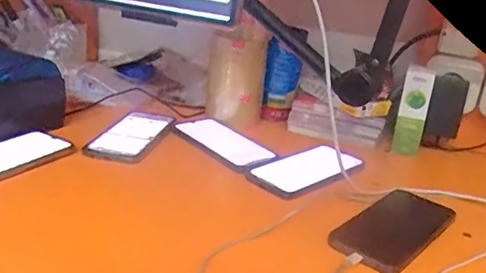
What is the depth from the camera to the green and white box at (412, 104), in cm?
76.0
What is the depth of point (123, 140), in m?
0.716
